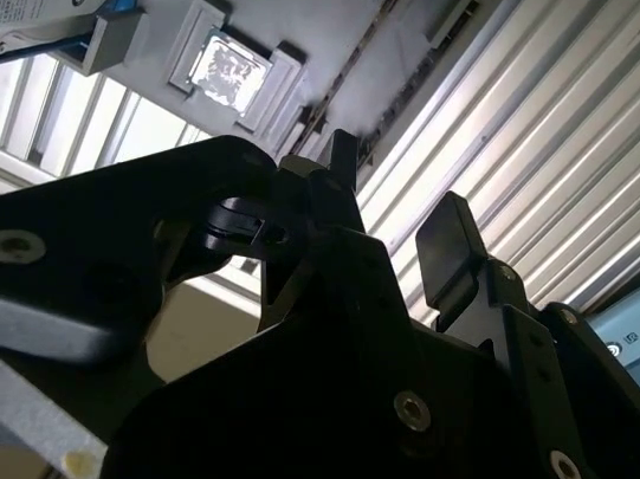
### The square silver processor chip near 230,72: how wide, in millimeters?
36

